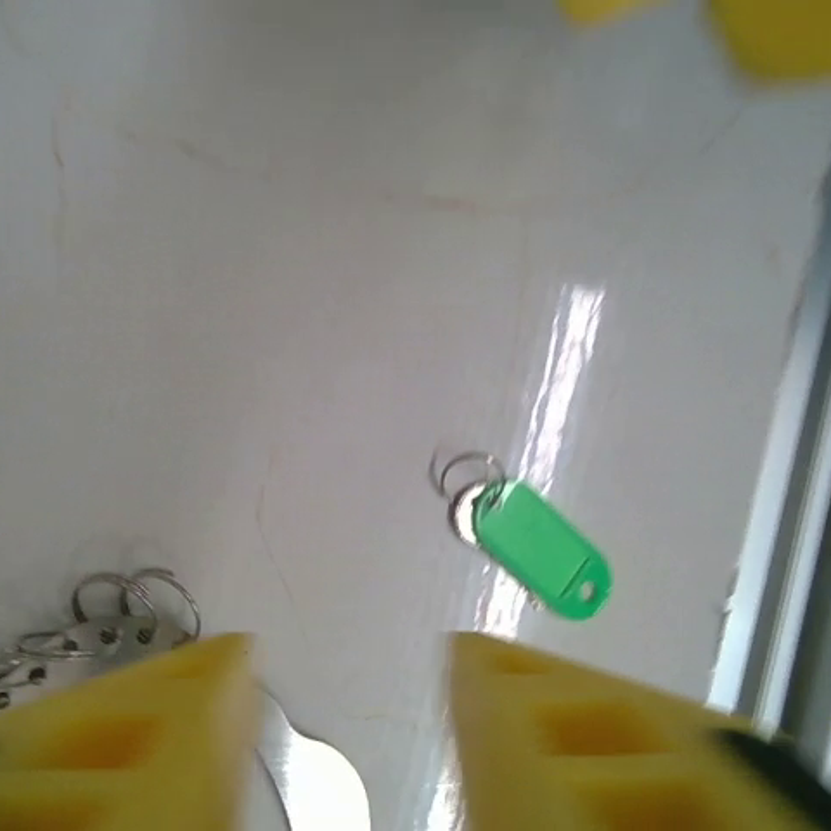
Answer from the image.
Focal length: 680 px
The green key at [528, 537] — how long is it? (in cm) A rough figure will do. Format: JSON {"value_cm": 5}
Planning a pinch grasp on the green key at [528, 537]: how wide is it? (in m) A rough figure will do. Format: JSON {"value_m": 0.02}
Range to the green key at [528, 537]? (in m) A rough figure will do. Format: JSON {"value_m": 0.19}
